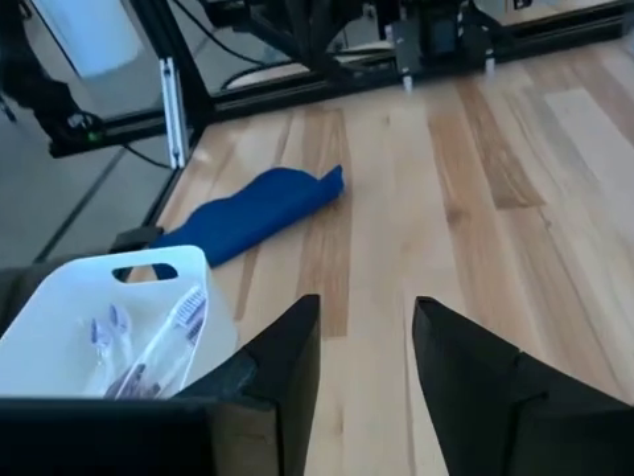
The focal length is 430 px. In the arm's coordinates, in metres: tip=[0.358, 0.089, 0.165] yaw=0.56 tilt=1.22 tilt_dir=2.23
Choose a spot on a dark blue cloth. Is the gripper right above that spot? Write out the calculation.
Dark blue cloth: at (238, 220)
Spot straight below the gripper: below the image
Offset right in the image ≈ -0.148 m
Offset up in the image ≈ 0.272 m
Image right, in the arm's axes = (cos(yaw), sin(yaw)) = (cos(0.56), sin(0.56)) = (0.847, 0.531)
Image up, in the arm's axes = (-sin(yaw), cos(yaw)) = (-0.531, 0.847)
Move = offset right * image right + offset up * image up = -0.148 * (0.847, 0.531) + 0.272 * (-0.531, 0.847) = (-0.270, 0.152) m
Target = tip + move = (0.358, 0.089) + (-0.270, 0.152) = (0.088, 0.241) m
Length of the move = sqrt((-0.270)^2 + 0.152^2) = 0.310 m
Lined up (within 0.02 m)? 0.310 >= 0.02, so no
